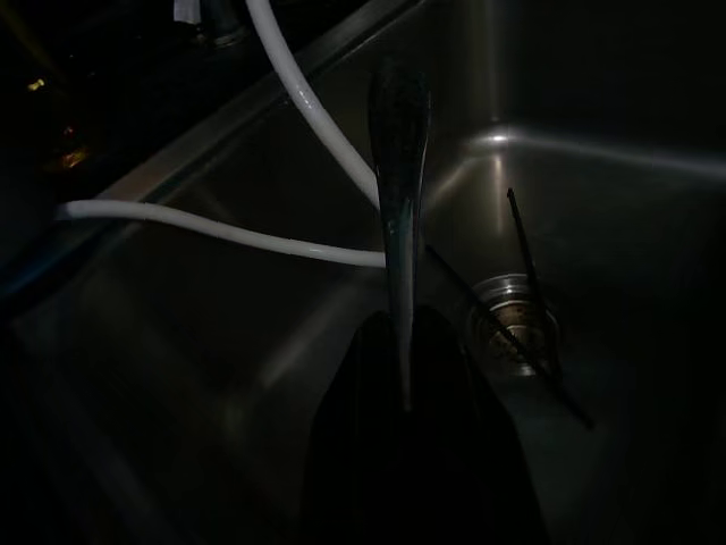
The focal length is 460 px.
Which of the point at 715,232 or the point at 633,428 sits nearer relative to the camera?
the point at 633,428

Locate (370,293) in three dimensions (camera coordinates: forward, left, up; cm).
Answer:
(44.3, -0.8, -2.2)

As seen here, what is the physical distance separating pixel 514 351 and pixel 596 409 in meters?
0.075

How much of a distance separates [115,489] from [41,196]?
0.178 m

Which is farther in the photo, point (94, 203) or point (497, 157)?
point (497, 157)

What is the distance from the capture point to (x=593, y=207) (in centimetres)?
45.0

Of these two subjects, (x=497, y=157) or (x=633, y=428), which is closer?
(x=633, y=428)

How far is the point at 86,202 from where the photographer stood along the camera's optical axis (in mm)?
274

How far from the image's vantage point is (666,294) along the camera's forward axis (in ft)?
1.257

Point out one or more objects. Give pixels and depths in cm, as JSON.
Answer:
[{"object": "drain", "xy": [517, 325], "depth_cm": 40.3}]

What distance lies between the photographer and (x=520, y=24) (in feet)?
1.440

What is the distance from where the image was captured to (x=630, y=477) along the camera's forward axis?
0.306 m

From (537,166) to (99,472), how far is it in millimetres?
474

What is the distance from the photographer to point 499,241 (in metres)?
0.460

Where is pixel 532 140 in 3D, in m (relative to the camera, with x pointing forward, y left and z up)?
(0.502, -0.188, 0.143)

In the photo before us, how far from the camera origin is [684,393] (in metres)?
0.332

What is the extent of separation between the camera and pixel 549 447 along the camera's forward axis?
1.100ft

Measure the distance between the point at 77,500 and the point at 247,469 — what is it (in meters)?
0.198
